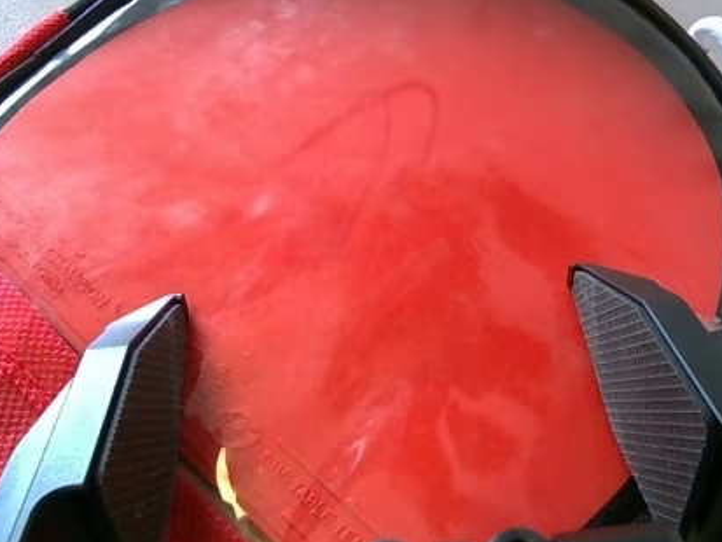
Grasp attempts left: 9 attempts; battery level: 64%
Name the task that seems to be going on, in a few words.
Grasping the red-faced item
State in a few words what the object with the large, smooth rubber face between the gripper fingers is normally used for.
Playing table tennis
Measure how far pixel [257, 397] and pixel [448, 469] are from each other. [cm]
3.5
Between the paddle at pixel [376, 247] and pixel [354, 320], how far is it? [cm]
1.6
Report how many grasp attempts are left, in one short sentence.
There are 9 grasp attempts left.
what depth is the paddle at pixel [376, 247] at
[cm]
13.4
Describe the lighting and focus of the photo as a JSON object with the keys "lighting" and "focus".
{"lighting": "bright, with hazy glare", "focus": "slightly soft"}
